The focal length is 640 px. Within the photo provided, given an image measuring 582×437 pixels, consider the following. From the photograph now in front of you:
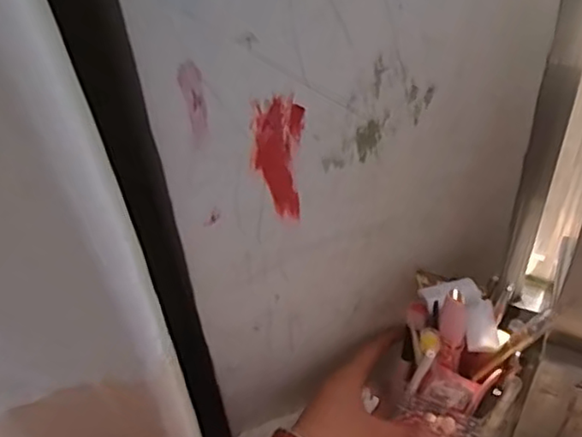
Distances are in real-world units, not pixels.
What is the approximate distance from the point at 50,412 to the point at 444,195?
1.005 feet

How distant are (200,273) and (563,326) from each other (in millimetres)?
265

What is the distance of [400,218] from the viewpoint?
477 millimetres

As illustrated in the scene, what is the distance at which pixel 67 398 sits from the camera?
15.30 inches

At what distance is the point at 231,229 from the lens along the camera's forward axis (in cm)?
42.1

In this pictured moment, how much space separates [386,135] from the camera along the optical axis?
42.3cm

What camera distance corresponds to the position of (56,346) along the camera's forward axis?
0.359 metres

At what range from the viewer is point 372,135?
419 millimetres

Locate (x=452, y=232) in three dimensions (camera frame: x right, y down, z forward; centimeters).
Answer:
(13.3, 1.2, 51.9)

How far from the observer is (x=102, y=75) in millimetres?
292

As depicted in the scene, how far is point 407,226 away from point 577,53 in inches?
6.92

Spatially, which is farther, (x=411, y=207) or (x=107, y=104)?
(x=411, y=207)

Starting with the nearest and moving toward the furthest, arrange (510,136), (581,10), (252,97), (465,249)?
1. (252,97)
2. (581,10)
3. (510,136)
4. (465,249)

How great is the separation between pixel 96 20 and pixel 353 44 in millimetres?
146

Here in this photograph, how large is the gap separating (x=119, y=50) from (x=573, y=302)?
340 mm

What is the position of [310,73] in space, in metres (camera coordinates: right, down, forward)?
(0.012, -0.083, 0.369)

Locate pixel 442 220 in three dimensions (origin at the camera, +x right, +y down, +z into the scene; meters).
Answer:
(0.121, 0.002, 0.501)

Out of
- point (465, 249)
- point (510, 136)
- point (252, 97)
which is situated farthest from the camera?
point (465, 249)

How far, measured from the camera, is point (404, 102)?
1.351ft

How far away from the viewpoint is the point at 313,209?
439 millimetres

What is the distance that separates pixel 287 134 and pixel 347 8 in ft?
0.269

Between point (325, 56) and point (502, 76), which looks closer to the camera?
point (325, 56)

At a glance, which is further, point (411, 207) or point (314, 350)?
point (314, 350)
